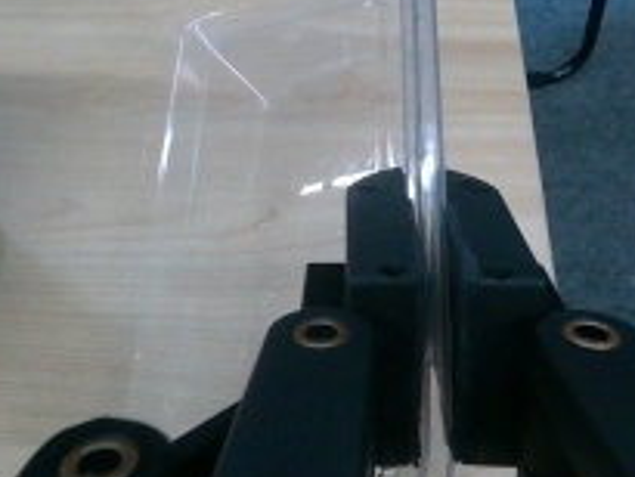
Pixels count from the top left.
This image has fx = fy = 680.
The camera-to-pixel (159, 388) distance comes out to 24 cm.
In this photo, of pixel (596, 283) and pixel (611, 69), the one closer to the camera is pixel (596, 283).
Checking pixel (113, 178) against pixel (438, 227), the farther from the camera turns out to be pixel (113, 178).
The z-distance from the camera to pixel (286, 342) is 7 cm.
